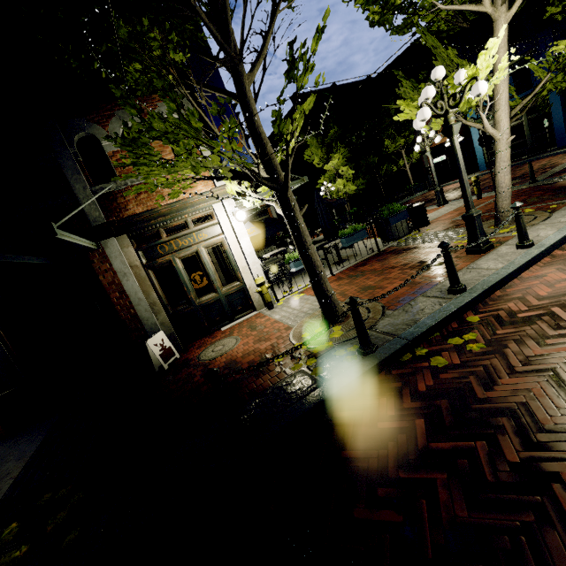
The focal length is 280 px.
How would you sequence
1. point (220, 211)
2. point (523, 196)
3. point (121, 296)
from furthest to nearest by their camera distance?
point (523, 196) > point (220, 211) > point (121, 296)

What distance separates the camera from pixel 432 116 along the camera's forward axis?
18.8ft

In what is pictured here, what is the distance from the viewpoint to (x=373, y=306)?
5.36m

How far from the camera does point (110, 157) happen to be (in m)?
6.55

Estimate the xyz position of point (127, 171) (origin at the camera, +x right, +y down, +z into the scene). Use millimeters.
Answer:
(-3670, -2645, 6691)

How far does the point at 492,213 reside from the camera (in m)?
8.71

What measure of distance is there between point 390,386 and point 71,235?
5.38m

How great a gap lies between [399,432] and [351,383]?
33.3 inches

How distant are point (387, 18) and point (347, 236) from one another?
224 inches

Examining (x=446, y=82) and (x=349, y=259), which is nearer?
(x=446, y=82)

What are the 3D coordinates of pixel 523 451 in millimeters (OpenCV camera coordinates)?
(1823, 1274, 2141)

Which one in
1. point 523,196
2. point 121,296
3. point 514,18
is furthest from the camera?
point 514,18

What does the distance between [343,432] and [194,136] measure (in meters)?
3.73

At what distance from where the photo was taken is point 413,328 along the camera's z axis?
4.08 metres

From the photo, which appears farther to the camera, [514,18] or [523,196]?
[514,18]

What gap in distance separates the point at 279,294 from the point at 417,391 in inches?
246

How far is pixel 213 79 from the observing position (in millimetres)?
7344

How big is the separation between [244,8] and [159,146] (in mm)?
3865

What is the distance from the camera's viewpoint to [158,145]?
6.92 meters

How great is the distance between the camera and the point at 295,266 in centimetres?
803

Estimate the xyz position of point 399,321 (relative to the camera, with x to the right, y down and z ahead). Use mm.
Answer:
(1832, 606, 4457)

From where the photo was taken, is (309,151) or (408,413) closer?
(408,413)

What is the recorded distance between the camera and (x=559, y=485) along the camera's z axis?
6.11 feet
